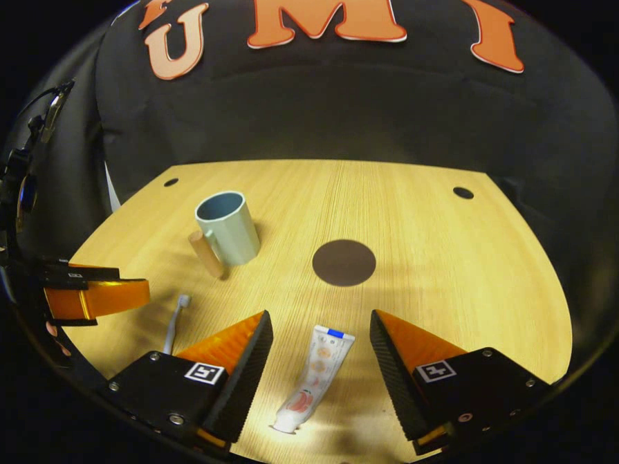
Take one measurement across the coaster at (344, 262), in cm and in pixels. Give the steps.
True span ≈ 9.3 cm
Opposite edges: (312, 263), (375, 263)
Span in pixels = 375 - 312 = 63 px
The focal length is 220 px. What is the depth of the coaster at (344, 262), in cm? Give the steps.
Distance = focal length * true span / span in pixels = 220 * 9.3 / 63 = 32.5 cm
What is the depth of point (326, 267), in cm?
30.8
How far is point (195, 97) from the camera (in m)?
0.49
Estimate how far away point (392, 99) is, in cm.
44.0
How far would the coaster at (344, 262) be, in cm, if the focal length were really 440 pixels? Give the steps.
Distance = focal length * true span / span in pixels = 440 * 9.3 / 63 = 65.0 cm
